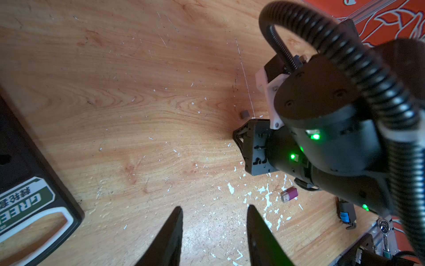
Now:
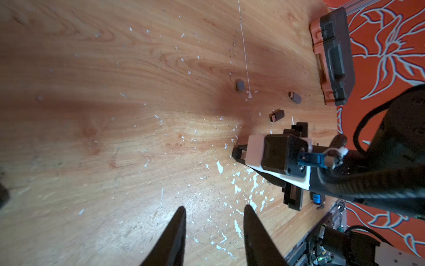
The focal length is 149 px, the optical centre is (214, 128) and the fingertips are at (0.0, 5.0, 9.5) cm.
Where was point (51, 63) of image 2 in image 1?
[106, 125]
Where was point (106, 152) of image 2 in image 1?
[140, 182]
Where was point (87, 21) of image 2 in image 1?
[127, 92]
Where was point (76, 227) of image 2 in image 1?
[122, 238]
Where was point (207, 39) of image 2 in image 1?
[212, 83]
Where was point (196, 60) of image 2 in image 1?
[204, 101]
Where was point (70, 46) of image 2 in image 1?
[117, 111]
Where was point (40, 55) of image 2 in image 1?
[101, 121]
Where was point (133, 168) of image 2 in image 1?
[159, 193]
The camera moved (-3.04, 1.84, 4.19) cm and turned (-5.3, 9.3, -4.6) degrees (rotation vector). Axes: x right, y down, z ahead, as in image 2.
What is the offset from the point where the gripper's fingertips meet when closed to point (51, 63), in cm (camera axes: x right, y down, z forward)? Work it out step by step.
Match in image 1: (106, 125)
Lens distortion: small, but non-square pixels can throw off triangulation
Depth ≈ 12.8 cm
Right of the camera ≈ -14.1 cm
Down from the camera ≈ -5.2 cm
From the fingertips = (right, down, depth) - fingertips = (-14.1, -5.2, 12.8) - (0.0, 5.0, 9.5) = (-14.1, -10.2, 3.3) cm
If I closed now, would that point be between the fingertips? no
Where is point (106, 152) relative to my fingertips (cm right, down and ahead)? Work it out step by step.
Match in image 1: (140, 182)
Lens distortion: small, but non-square pixels can throw off triangulation
Depth ≈ 15.0 cm
Right of the camera = (x - centre x) * depth / focal length = (106 - 214) * 15.0 / 149 = -10.9 cm
Down from the camera = (y - centre y) * depth / focal length = (152 - 128) * 15.0 / 149 = 2.4 cm
From the fingertips = (right, down, depth) - fingertips = (-10.9, 2.4, 15.0) - (0.0, 5.0, 9.5) = (-10.9, -2.6, 5.5) cm
If I closed now, would that point be between the fingertips? no
